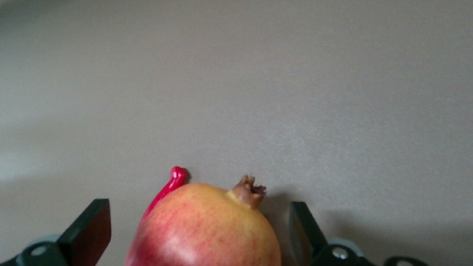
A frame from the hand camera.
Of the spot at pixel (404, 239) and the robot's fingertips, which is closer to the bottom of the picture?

the spot at pixel (404, 239)

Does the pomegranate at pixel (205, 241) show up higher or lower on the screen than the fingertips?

lower

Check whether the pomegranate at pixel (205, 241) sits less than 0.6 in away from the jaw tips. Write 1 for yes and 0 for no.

0

